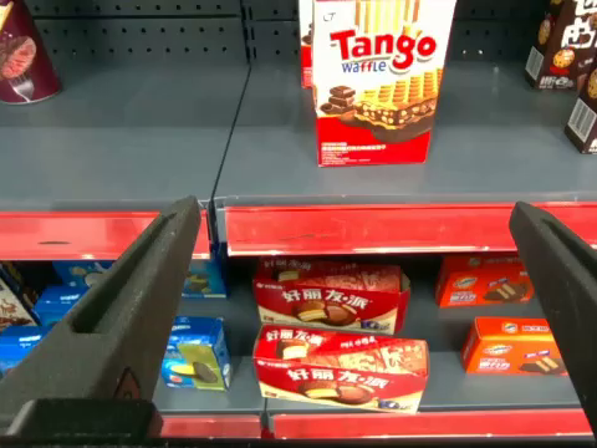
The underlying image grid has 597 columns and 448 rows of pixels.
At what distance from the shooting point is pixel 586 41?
40.8cm

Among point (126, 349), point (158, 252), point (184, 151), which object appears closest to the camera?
point (126, 349)

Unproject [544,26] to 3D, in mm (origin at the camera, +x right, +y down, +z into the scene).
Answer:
(272, -218, 426)

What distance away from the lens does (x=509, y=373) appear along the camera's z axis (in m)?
0.612

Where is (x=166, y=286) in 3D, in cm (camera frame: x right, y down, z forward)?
(-3.1, 1.5, 9.9)

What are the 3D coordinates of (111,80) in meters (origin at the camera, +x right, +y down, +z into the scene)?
(-0.227, -0.176, 0.512)

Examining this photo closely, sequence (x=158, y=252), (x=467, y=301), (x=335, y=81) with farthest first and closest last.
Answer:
(x=467, y=301) → (x=335, y=81) → (x=158, y=252)

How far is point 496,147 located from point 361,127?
0.140m

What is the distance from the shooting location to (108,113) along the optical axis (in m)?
0.451

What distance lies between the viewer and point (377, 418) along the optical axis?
585 mm

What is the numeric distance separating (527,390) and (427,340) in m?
0.165

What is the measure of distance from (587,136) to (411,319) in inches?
17.53

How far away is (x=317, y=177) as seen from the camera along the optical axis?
13.61 inches

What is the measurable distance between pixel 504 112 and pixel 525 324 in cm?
33.5

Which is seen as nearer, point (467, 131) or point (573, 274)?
point (573, 274)

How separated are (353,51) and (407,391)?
1.484ft

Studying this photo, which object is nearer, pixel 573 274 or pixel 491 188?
pixel 573 274

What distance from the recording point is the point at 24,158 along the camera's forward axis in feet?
1.281

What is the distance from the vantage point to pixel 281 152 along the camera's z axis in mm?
377

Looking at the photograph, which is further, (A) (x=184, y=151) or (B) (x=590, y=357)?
(A) (x=184, y=151)

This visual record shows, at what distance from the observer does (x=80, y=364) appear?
0.071 metres

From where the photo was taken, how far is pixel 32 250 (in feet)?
1.142

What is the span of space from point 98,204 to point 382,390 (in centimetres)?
42.7
